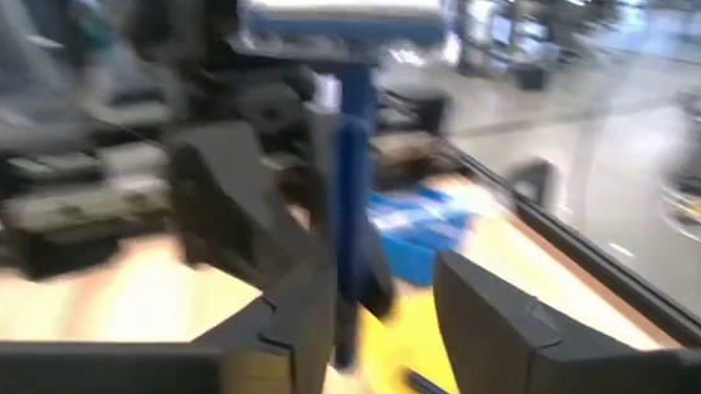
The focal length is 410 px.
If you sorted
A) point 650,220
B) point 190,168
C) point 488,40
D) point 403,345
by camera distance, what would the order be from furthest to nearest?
1. point 488,40
2. point 650,220
3. point 403,345
4. point 190,168

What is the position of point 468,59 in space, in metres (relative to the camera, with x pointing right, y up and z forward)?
(1.256, 1.456, 4.298)

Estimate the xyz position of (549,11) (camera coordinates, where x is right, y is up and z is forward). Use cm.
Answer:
(190.8, 177.5, 385.3)

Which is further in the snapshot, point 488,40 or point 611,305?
point 488,40

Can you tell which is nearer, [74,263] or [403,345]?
[74,263]

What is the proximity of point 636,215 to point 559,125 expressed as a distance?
4.146 feet

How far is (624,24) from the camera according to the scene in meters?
3.656

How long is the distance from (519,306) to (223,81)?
146mm

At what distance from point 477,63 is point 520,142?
1.825m

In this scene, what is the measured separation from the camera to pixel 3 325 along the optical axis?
40.2 centimetres

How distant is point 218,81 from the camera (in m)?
0.171

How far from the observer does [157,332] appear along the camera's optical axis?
0.385 m

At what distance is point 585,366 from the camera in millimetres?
50

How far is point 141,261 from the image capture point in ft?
1.583

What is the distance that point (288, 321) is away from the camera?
0.066m

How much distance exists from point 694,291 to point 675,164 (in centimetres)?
118.4

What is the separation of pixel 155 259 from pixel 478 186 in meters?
0.443

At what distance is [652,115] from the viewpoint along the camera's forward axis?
3.056 m

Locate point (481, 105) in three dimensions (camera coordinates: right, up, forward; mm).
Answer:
(1146, 805, 3553)

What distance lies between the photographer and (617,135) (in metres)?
2.791

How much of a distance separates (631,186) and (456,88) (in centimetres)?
208.8

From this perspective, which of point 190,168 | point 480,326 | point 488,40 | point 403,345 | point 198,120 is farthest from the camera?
point 488,40

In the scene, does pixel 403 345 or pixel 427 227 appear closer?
pixel 403 345
